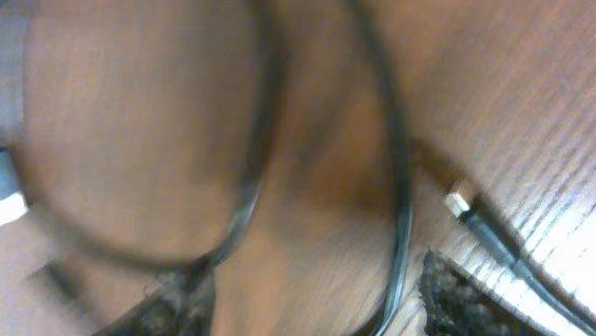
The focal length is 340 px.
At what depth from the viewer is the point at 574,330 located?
0.10 metres

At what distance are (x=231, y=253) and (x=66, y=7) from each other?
13.1cm

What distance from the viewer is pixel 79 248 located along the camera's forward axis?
18.0cm

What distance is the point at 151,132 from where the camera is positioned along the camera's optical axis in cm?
15.0

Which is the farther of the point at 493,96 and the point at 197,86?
the point at 197,86

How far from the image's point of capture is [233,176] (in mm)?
139

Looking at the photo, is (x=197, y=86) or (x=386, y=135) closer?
(x=386, y=135)

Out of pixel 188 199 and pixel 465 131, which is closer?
pixel 465 131

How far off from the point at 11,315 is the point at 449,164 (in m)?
0.26

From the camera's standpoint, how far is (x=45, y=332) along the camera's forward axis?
0.20 m

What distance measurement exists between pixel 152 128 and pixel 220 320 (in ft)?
0.30

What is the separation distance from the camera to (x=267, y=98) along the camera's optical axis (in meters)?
0.13

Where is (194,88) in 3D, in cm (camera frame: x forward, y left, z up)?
(13.8, 4.1, 3.2)

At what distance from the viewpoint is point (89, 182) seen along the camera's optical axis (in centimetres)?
16.9

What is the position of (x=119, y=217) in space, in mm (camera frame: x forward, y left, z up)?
(166, 85, -23)

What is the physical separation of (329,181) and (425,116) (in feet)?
0.13

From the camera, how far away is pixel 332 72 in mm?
117

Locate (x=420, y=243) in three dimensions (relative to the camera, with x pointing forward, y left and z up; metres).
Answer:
(0.117, -0.042, -0.026)

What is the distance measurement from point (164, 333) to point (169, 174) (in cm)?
9.0

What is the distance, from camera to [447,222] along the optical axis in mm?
112

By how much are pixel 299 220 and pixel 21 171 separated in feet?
0.52
